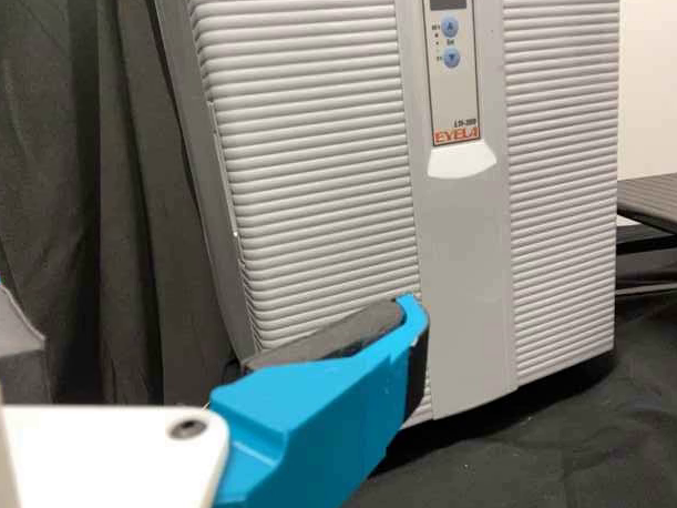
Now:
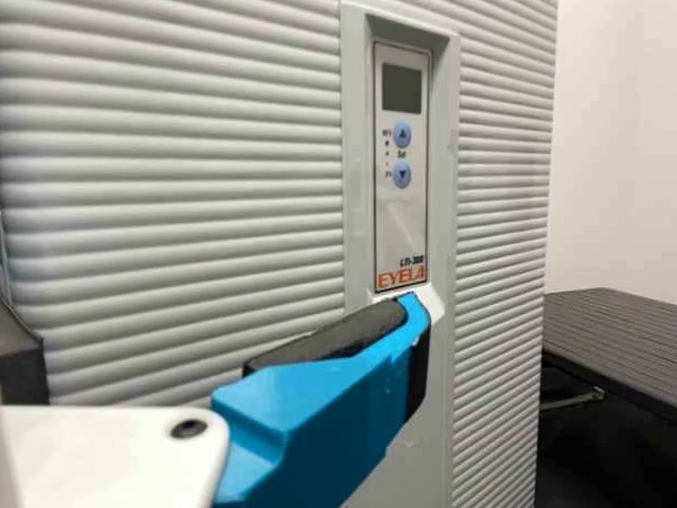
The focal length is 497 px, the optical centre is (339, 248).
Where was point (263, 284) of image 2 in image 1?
[348, 139]
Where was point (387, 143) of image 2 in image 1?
[436, 35]
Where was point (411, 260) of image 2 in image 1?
[464, 122]
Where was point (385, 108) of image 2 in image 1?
[432, 8]
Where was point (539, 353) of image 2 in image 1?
[612, 203]
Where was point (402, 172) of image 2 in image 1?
[452, 55]
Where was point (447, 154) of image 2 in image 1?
[494, 36]
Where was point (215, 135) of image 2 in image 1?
[310, 47]
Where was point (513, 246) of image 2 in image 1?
[573, 109]
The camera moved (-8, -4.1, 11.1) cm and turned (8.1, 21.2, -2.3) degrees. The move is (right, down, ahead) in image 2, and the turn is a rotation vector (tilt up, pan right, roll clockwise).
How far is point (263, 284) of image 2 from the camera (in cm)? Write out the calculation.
Same point in image 1: (348, 139)
Lens distortion: small
With the camera's turn undone = (348, 139) rotated by (-8.1, -21.2, 2.3) degrees = (161, 204)
Parallax in x = 161 − 263 = -102 px
Pixels from centre = 161 − 339 = -178 px
Depth = (focal length × move right − pixels from centre × move ahead) ÷ parallax = (497 × (-8) − (-178) × 11.1) ÷ (-102) = (-3976 − (-1975.8)) ÷ (-102) = -2000.2 ÷ (-102) = 19.6 cm
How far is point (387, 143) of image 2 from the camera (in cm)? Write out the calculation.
Same point in image 1: (436, 35)
Lens distortion: small
With the camera's turn undone = (436, 35) rotated by (-8.1, -21.2, 2.3) degrees = (256, 116)
Parallax in x = 256 − 387 = -131 px
Pixels from centre = 256 − 339 = -83 px
Depth = (focal length × move right − pixels from centre × move ahead) ÷ parallax = (497 × (-8) − (-83) × 11.1) ÷ (-131) = (-3976 − (-921.3)) ÷ (-131) = -3054.7 ÷ (-131) = 23.3 cm
